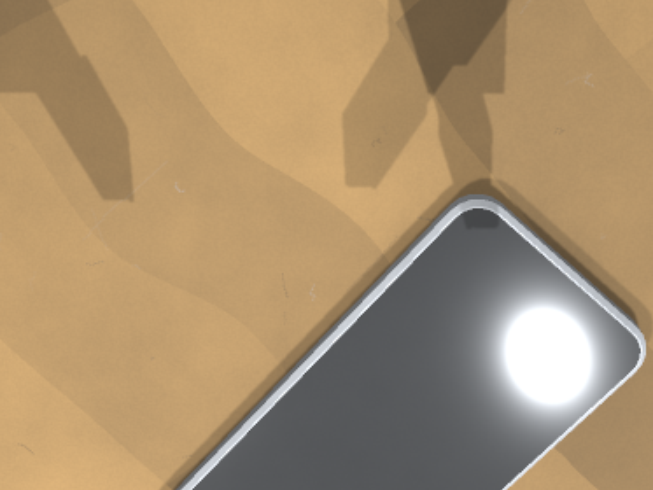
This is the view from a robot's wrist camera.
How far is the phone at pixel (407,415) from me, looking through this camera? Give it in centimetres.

Approx. 23.8 centimetres

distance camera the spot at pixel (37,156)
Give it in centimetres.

Approx. 23.1 centimetres

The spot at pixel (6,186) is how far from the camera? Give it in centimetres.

Approx. 23.5 centimetres

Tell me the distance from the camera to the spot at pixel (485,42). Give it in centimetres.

Approx. 20.7 centimetres

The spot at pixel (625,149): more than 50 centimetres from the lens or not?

No

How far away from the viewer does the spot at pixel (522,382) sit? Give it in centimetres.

Approx. 23.0 centimetres

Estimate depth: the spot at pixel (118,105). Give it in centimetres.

Approx. 22.4 centimetres

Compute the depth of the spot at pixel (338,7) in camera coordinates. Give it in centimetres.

Approx. 20.9 centimetres

